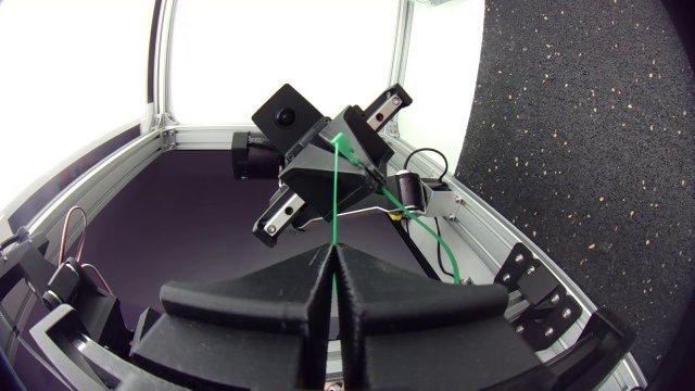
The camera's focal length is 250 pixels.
| the spot at (326,86) distance from viewpoint | 73.0cm. |
| the spot at (278,35) z-depth | 63.0cm. |
| real distance the spot at (199,104) to the spot at (319,105) | 39.1cm. |
| larger camera distance the spot at (493,112) or the spot at (411,109) | The spot at (411,109). |
| measured depth of the spot at (375,65) | 72.6cm. |
